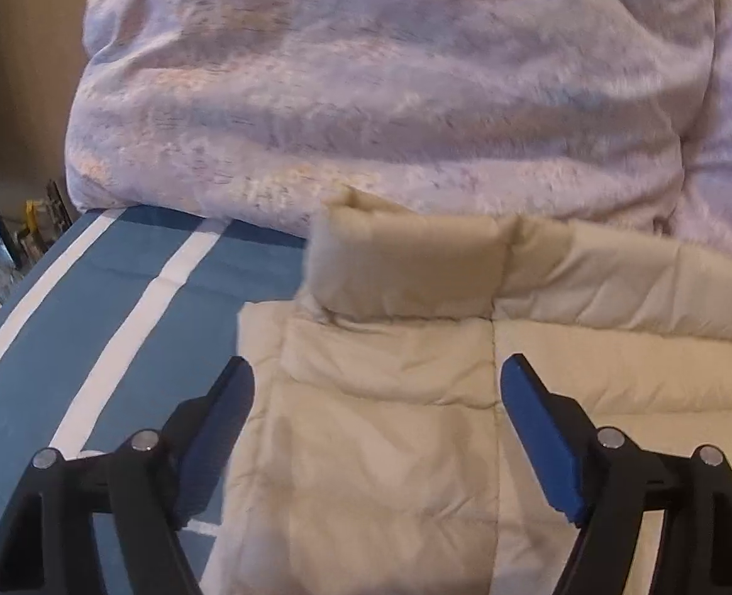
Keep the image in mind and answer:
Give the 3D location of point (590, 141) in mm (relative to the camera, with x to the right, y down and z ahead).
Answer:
(170, -115, 240)

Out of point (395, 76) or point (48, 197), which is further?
point (48, 197)

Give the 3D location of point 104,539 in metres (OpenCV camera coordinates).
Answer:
(-0.143, 0.136, 0.144)

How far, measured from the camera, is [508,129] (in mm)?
242

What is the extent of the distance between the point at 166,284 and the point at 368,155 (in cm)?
18.4

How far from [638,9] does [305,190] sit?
1.013ft

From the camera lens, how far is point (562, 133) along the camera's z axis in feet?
0.780

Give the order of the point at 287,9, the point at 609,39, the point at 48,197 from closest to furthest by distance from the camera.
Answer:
the point at 609,39
the point at 287,9
the point at 48,197

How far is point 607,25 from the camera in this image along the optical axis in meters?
0.183

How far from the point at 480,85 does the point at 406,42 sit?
0.061 metres

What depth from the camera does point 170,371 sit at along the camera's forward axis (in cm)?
22.3

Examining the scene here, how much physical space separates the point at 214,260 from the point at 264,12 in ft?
0.655

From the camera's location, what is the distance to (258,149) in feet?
0.910

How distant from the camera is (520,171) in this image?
257 mm

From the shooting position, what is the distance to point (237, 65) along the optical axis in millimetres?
251

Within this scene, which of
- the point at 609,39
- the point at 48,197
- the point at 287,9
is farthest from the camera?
the point at 48,197

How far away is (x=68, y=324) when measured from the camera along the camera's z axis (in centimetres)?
23.8

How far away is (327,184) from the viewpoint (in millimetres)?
280

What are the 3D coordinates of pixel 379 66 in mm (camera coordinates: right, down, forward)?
(9, -161, 236)

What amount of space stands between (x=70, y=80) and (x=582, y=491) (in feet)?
2.384

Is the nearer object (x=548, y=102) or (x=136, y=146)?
(x=548, y=102)

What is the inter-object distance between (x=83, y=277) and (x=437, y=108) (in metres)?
0.319
